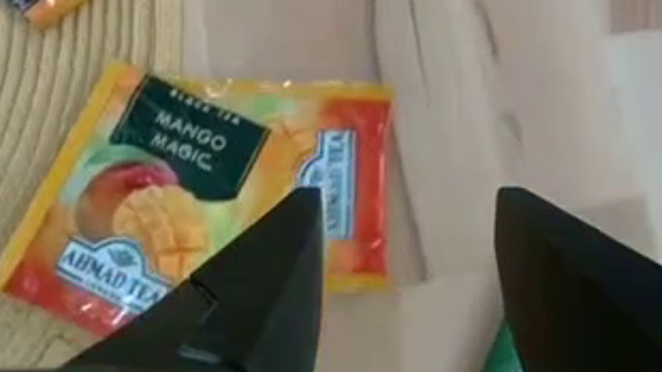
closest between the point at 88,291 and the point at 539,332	point at 539,332
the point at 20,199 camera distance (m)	0.214
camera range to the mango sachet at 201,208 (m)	0.209
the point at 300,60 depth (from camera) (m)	0.224
